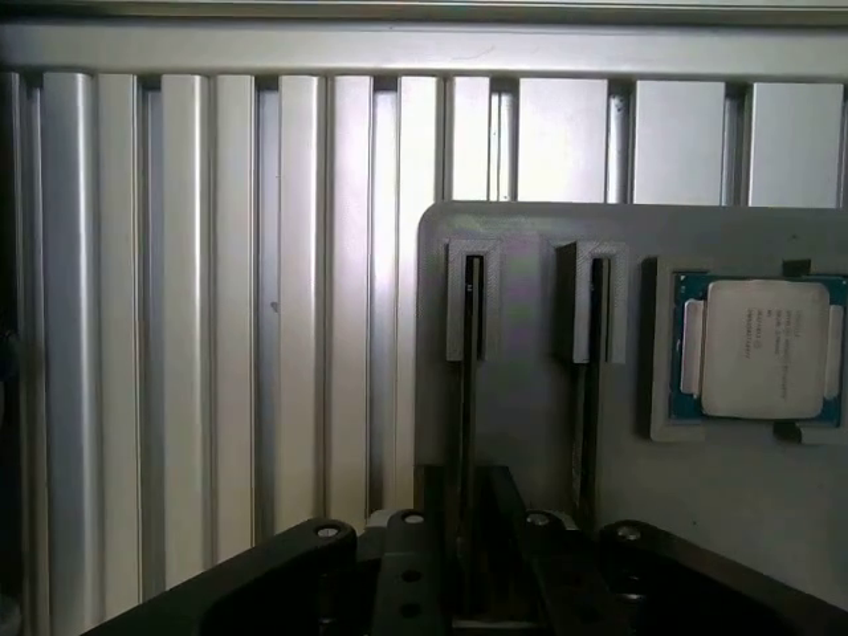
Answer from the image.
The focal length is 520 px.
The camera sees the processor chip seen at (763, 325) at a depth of 0.156 m.
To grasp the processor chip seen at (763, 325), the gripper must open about 0.038 m.
